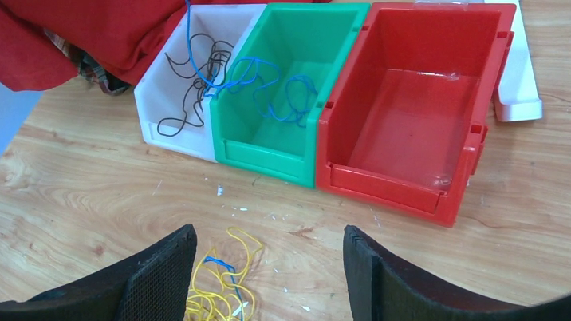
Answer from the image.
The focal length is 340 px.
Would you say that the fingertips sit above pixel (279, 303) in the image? yes
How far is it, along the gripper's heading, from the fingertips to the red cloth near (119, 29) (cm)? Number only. 36.1
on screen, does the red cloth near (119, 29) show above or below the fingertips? above
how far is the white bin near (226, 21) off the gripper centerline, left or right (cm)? left by 6.6
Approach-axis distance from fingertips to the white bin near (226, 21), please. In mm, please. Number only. 349
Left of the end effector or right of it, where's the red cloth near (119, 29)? left
